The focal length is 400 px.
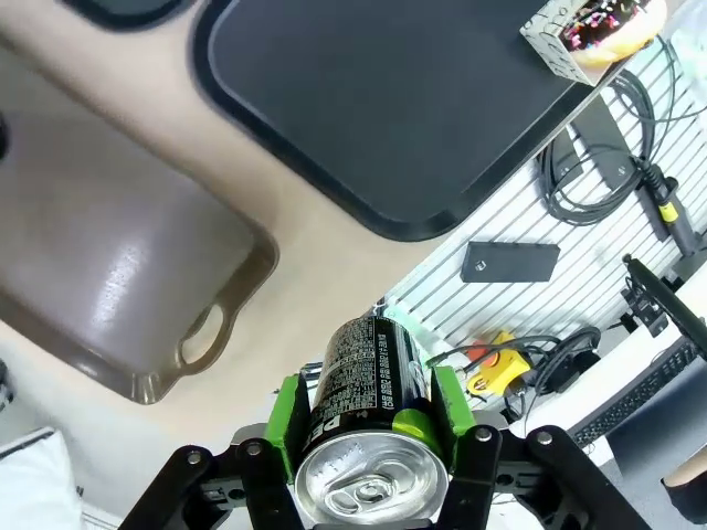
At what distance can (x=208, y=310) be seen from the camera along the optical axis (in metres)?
0.372

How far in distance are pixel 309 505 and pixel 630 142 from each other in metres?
0.609

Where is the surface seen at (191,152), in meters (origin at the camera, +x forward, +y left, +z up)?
(0.284, 0.125, 0.091)

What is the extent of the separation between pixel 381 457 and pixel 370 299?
0.879 feet

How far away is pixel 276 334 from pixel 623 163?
525 mm

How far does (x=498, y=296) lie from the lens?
0.599 m

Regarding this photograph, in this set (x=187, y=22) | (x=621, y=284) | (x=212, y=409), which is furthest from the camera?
(x=621, y=284)

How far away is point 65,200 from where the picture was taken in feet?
0.940

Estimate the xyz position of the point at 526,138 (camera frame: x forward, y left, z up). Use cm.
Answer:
(30.4, -14.6, 11.1)

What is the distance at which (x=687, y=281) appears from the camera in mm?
593

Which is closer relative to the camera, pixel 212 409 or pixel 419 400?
pixel 419 400

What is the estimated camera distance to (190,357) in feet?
1.282

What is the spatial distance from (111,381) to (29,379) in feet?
0.577

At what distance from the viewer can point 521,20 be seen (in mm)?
248

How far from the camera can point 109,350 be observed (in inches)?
15.36

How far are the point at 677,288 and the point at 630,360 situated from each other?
0.179 meters

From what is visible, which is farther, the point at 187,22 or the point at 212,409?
the point at 212,409

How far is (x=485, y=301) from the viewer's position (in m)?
0.601

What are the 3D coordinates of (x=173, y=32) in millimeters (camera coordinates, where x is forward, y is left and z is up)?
(231, 128, 170)

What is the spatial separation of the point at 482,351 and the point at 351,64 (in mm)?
491

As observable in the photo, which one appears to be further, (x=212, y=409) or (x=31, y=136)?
(x=212, y=409)

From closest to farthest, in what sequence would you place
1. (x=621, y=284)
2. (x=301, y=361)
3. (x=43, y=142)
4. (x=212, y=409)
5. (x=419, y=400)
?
(x=419, y=400) → (x=43, y=142) → (x=301, y=361) → (x=212, y=409) → (x=621, y=284)

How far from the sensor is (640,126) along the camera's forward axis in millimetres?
453
